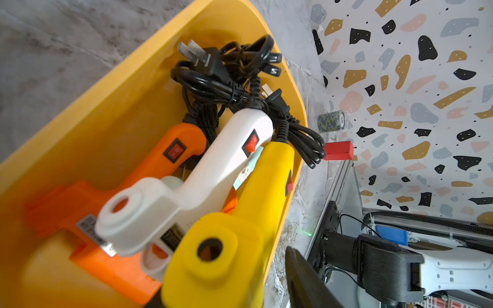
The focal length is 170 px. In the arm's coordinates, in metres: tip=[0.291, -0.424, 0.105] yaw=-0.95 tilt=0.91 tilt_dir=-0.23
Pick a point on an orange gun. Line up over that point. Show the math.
Orange gun: at (69, 208)
Spot straight below the gripper: (175, 225)
Offset right in the picture ≈ -0.070 m
Offset up in the picture ≈ 0.027 m
Picture right, in the arm's axes = (cos(yaw), sin(yaw)) = (cos(-0.95), sin(-0.95)) = (0.582, -0.813)
Picture up, in the arm's axes = (-sin(yaw), cos(yaw)) = (0.813, 0.582)
Move = offset right × picture right + offset up × picture up = -0.070 × (0.582, -0.813) + 0.027 × (0.813, 0.582) = (-0.019, 0.073) m
Goal = tip + move = (0.291, -0.424) + (-0.019, 0.073) = (0.272, -0.351) m
Length of the move = √((-0.019)² + 0.073²) = 0.075 m
Lined up to begin with (within 0.02 m)? 0.075 ≥ 0.02, so no
